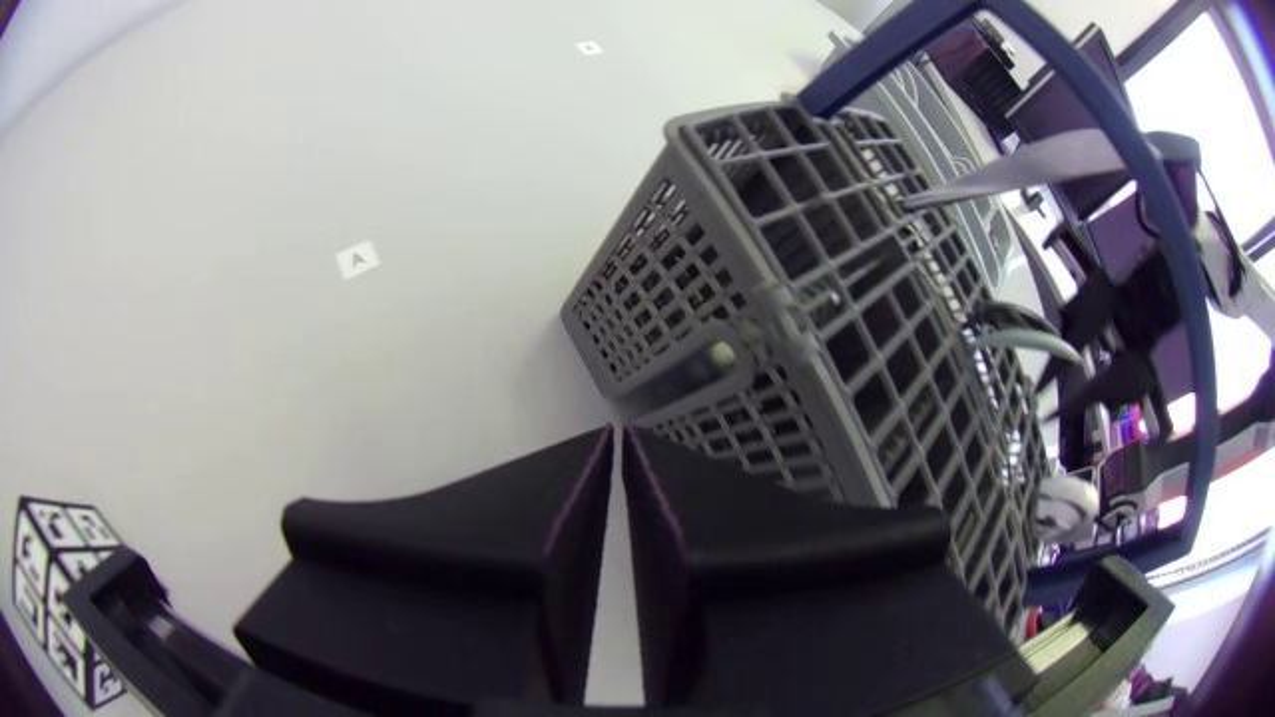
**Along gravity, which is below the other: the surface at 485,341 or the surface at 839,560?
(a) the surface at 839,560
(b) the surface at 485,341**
b

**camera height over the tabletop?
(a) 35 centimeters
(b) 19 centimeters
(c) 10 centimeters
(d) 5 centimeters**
b

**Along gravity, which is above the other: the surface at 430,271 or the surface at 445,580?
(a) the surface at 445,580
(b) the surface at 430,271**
a

